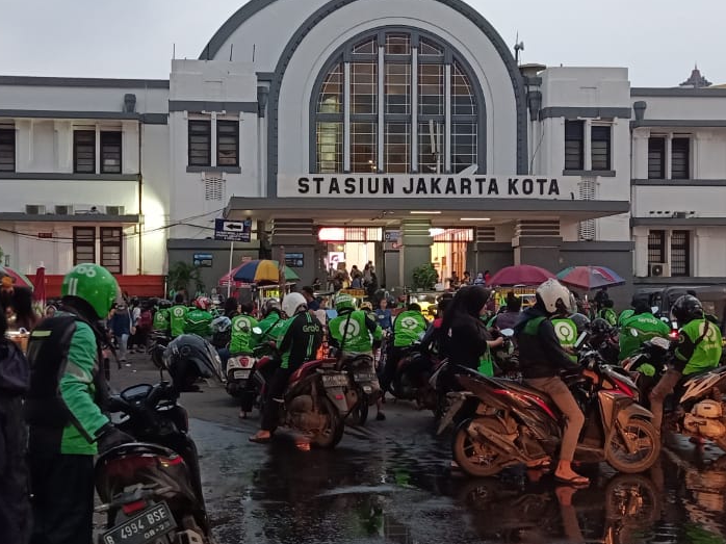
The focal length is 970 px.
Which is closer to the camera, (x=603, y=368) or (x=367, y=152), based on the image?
(x=603, y=368)

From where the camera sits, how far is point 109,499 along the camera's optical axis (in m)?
4.89

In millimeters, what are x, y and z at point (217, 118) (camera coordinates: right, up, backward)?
(-4755, 5035, -31399)

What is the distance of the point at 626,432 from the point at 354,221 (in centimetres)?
2197

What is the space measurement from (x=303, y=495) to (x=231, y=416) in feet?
17.0

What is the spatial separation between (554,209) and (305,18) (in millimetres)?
11795

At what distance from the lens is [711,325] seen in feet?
34.3

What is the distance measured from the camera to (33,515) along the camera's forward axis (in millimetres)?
4646

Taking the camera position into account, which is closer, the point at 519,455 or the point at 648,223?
the point at 519,455

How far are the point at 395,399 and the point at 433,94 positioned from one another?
19.7m

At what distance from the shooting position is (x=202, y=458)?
974 cm

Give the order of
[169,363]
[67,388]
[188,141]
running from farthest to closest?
1. [188,141]
2. [169,363]
3. [67,388]

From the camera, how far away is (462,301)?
1014cm

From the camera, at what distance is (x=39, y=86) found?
102 ft

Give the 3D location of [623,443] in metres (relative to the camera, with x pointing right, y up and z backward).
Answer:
(2.38, -1.58, -9.12)

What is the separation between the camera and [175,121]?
3089cm

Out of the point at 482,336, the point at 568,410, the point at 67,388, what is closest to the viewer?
the point at 67,388

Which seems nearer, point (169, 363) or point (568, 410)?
point (169, 363)

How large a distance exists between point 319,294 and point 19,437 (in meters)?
19.1

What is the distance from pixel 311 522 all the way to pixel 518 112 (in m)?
27.9

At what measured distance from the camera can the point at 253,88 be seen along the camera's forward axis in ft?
103

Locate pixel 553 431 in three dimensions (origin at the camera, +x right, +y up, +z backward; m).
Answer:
(1.69, -1.42, -8.81)

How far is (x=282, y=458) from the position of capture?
32.2 ft
